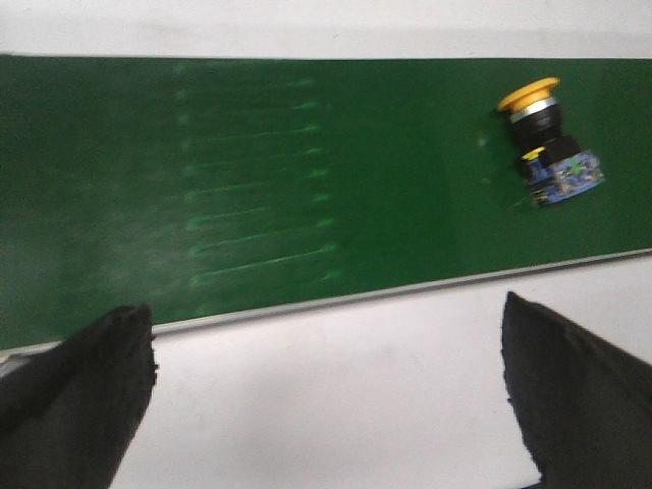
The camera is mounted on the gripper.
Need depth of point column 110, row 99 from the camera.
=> 27.2 cm
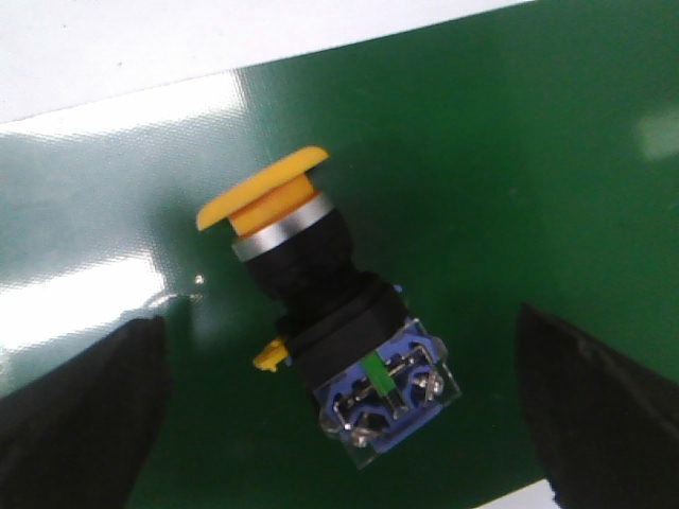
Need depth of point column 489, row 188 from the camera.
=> 16.5 cm
